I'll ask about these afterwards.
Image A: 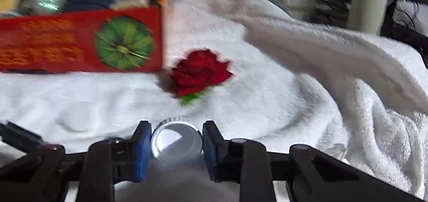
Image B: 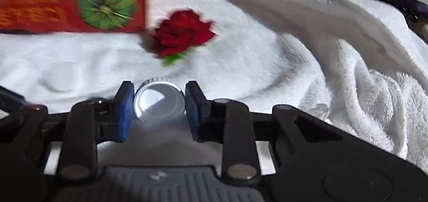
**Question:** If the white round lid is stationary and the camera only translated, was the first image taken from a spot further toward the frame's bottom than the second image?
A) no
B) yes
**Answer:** A

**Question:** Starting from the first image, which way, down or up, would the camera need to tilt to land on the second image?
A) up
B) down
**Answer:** B

